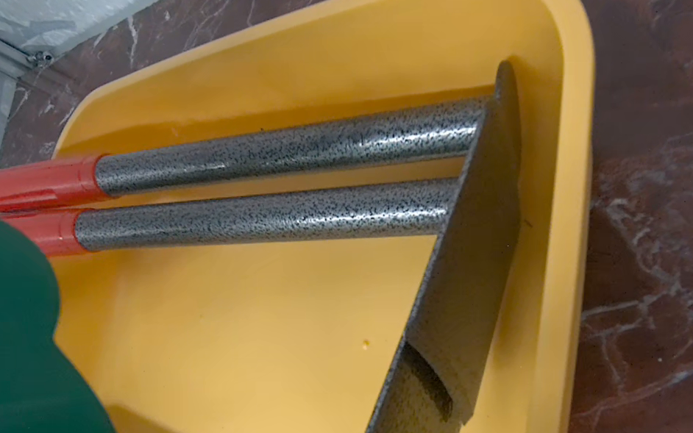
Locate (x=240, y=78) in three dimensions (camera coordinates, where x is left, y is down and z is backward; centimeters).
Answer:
(5.3, -6.4, -27.3)

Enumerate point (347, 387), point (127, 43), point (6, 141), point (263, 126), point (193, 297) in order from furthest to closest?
point (6, 141) > point (127, 43) > point (193, 297) > point (263, 126) > point (347, 387)

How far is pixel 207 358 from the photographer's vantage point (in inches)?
12.13

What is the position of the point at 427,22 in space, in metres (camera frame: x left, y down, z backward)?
(-0.032, -0.068, -0.201)

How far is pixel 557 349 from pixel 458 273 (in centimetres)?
3.8

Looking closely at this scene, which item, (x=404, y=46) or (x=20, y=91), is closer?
(x=404, y=46)

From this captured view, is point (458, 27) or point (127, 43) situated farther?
point (127, 43)

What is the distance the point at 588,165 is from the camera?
0.437 feet

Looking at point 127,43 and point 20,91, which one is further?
point 20,91

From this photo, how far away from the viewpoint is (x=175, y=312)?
1.120 feet

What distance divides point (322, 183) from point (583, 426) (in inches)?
6.20

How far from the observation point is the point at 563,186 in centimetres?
13.2

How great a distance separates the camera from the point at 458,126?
20.2 centimetres

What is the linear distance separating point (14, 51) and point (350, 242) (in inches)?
26.13

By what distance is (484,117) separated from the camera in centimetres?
16.3

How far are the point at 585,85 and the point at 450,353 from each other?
0.08 m

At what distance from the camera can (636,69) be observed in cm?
20.3

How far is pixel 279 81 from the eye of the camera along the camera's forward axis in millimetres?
264

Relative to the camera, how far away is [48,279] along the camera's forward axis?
0.11 meters

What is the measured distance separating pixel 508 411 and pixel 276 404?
12.9cm

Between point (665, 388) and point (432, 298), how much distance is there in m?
0.10

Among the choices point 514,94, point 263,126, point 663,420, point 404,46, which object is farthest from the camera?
point 263,126

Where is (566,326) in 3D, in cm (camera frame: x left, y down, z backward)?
(-5.6, 2.6, -12.0)
